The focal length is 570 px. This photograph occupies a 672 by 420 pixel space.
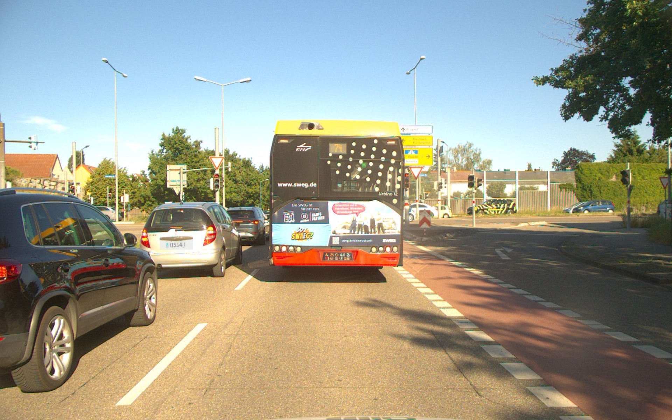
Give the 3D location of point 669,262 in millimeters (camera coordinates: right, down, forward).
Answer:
(7925, 1286, 13676)

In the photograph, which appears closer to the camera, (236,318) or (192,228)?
(236,318)

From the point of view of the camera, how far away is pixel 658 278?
1177 cm

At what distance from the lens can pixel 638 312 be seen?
8.42 m

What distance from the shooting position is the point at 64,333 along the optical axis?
4.95 metres

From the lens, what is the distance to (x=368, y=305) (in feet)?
28.8

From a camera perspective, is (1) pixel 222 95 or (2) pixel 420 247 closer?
(2) pixel 420 247

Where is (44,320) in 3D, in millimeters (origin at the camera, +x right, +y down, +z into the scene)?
(-2456, 895, 4681)

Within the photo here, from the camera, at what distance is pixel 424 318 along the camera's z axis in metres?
7.72

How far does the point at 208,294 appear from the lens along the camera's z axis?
32.1ft

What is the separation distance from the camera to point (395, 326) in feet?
23.7

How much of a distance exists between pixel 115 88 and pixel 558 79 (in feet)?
128

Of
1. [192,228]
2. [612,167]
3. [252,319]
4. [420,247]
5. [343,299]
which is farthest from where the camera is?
[612,167]

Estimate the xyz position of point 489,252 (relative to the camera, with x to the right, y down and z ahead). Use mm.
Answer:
(4884, 1440, 18604)

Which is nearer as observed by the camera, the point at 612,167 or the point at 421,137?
the point at 421,137

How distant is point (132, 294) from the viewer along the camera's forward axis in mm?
6686

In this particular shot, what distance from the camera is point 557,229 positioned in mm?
30554

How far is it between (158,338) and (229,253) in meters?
6.30

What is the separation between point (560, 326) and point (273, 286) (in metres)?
5.28

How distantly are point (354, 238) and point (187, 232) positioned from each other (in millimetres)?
3627

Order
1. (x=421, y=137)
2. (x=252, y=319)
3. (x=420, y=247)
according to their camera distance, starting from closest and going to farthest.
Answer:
(x=252, y=319), (x=420, y=247), (x=421, y=137)

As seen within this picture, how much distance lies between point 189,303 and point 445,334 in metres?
4.26

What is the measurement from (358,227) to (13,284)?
6832 millimetres
